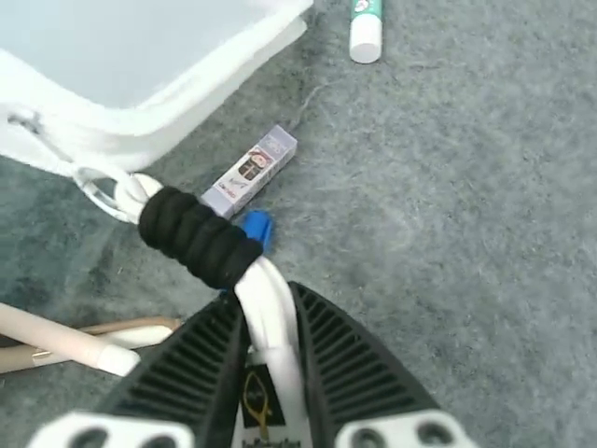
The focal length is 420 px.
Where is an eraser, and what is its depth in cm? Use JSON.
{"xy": [235, 189], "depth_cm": 22.5}
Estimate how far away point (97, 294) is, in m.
0.216
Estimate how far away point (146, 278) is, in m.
0.222
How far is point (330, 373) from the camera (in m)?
0.092
